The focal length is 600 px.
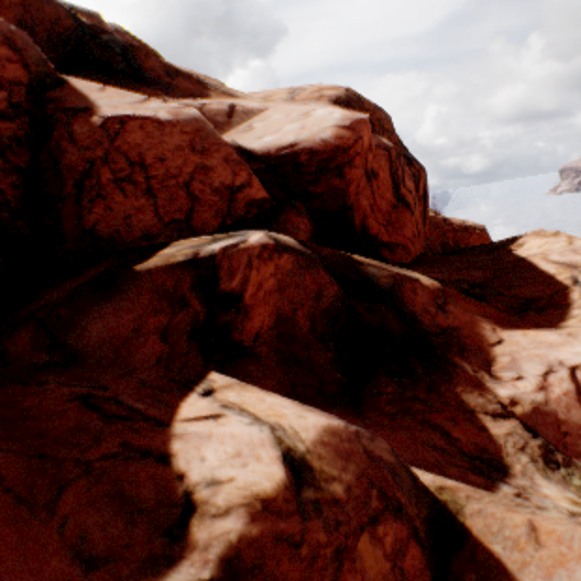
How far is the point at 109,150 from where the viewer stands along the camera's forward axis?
15837 millimetres

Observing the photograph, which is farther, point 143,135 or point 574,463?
point 143,135

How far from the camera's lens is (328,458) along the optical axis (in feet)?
27.7

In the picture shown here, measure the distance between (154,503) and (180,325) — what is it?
204 inches

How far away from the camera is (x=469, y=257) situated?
72.8ft

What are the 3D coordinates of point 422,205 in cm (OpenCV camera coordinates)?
(625, -400, 2734)

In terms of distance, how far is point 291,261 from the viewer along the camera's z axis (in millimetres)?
13020

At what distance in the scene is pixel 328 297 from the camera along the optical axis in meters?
13.6

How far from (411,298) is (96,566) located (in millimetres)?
10579

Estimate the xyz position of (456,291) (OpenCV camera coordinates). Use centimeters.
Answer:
(501, 2, 1737)

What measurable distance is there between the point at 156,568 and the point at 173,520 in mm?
678

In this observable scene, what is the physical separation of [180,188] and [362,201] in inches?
280

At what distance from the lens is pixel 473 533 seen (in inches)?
344

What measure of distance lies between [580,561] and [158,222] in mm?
11956

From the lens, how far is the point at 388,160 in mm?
23596

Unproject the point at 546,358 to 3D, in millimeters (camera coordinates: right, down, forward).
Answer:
(6490, 1730, 14310)

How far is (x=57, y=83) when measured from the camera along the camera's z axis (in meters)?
18.1

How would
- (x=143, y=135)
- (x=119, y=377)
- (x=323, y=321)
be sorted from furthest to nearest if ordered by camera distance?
(x=143, y=135) > (x=323, y=321) > (x=119, y=377)

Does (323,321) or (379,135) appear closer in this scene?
(323,321)

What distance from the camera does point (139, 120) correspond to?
16269mm

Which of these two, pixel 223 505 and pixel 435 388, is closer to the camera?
pixel 223 505

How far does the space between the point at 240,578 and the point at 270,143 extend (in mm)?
15130

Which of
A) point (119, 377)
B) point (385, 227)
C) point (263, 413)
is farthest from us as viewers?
point (385, 227)
